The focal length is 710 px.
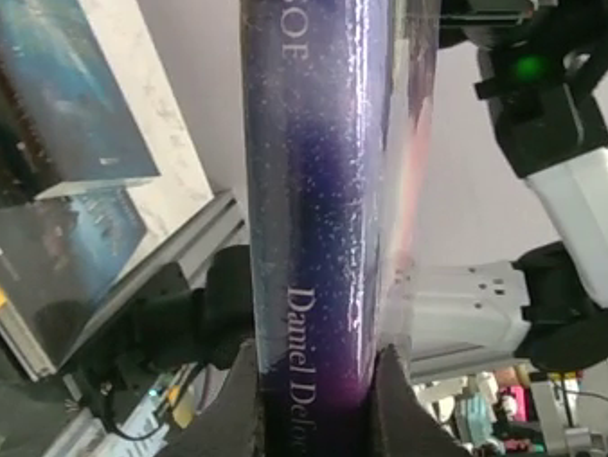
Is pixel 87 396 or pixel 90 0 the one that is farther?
pixel 90 0

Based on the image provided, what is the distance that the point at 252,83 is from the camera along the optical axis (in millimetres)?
87

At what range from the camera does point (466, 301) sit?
555 millimetres

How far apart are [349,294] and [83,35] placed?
1.824ft

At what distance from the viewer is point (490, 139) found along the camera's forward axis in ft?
2.598

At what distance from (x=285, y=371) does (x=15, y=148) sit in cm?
42.3

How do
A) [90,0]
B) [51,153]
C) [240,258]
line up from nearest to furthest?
[51,153], [240,258], [90,0]

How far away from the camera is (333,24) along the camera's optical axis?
3.21 inches

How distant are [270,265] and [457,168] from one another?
0.742 meters

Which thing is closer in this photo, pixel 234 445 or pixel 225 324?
pixel 234 445

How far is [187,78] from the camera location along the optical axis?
2.769 feet

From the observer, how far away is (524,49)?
1.179 feet

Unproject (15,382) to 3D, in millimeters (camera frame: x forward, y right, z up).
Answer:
(449, -183, -98)

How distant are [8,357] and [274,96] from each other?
0.417m

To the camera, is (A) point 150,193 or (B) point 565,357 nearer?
(B) point 565,357

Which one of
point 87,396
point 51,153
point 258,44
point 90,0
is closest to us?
point 258,44

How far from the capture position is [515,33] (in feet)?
1.130

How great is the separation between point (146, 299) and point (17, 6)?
248 mm

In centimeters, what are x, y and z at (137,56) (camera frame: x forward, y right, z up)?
(75.7, -17.5, 18.1)

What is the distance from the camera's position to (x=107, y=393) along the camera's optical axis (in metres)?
0.542

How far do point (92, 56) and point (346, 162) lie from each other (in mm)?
546

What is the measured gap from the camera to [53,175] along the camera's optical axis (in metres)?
0.471

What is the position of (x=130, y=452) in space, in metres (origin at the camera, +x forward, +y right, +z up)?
(0.563, -0.139, -0.180)
